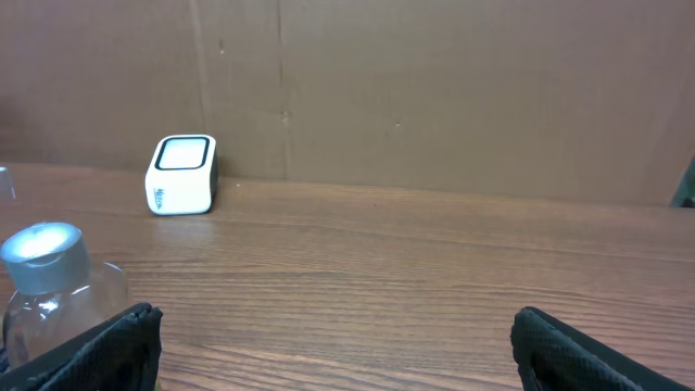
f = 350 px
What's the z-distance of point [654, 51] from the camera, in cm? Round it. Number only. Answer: 50
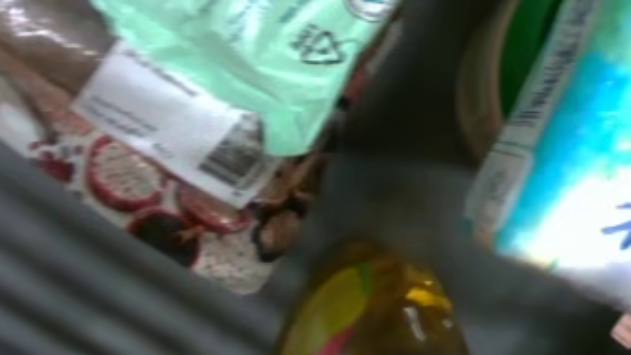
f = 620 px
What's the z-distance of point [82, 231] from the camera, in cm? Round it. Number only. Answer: 20
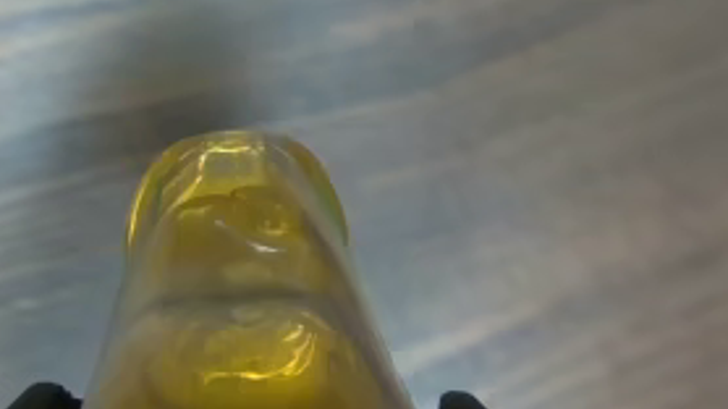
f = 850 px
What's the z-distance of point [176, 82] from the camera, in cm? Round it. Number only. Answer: 22
